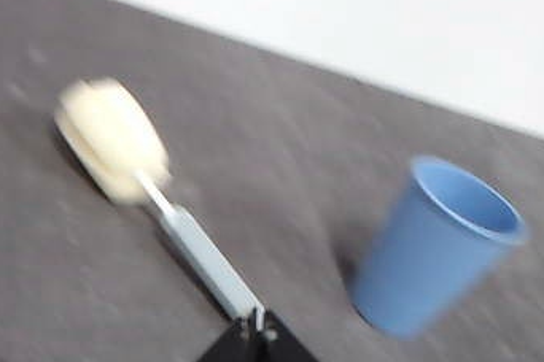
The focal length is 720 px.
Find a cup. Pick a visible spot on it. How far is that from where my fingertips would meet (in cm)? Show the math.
Where the fingertips would meet: pixel (256, 335), depth ≈ 13.3 cm
Cup: pixel (452, 227), depth ≈ 44.6 cm
Forward = object depth - fingertip depth = 44.6 - 13.3 = 31.3 cm
Right of the fingertips ≈ 12.1 cm
Down from the fingertips ≈ -0.3 cm
Total distance = √(forward² + right² + down²) = √(31.3² + 12.1² + (-0.3)²) = 33.6 cm
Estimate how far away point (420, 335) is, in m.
0.51
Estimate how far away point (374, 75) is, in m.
0.91
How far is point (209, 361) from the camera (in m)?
0.11
